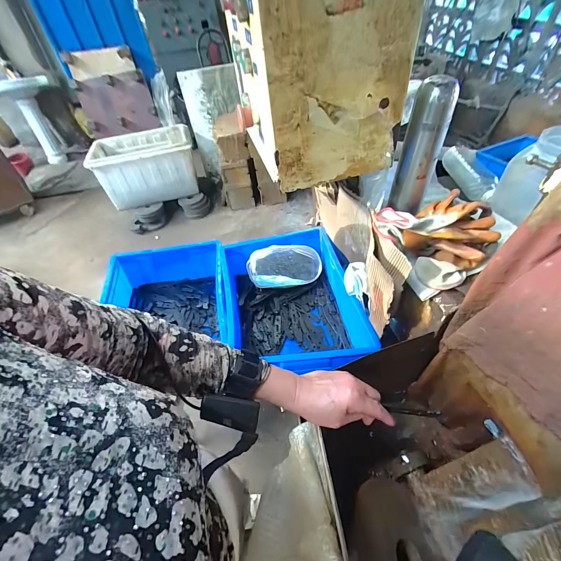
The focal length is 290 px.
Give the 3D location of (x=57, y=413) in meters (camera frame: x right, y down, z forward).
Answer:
(-0.134, 0.080, 0.174)

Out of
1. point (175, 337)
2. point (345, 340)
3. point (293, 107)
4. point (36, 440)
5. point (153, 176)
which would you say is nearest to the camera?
point (36, 440)

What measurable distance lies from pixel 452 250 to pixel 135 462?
1.701 feet

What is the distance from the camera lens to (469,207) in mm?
492

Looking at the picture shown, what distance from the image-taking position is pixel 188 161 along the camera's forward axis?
215.4 centimetres

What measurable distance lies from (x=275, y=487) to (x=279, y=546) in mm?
90

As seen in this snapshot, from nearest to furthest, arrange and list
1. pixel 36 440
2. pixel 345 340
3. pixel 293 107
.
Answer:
1. pixel 36 440
2. pixel 293 107
3. pixel 345 340

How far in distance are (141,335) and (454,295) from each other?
0.464m

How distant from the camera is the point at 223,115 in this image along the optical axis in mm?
2084

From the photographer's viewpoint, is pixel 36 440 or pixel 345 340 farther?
pixel 345 340

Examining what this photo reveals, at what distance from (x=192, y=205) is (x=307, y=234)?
5.586 feet

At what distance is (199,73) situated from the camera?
2.019 m

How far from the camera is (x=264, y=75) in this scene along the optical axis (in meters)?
0.382

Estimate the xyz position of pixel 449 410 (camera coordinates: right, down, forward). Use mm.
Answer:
(296, 230, 499)

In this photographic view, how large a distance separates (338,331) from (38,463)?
0.650 meters

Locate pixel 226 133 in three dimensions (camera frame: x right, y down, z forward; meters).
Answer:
(-0.371, -0.994, 2.066)

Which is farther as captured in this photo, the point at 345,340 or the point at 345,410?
the point at 345,340

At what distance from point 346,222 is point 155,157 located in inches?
76.35

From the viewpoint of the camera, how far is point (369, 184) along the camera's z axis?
53.2 cm

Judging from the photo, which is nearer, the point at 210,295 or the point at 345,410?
the point at 345,410

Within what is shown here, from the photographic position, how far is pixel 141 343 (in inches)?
12.82

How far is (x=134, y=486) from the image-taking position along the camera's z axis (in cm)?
17.6

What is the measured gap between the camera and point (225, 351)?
0.373 meters
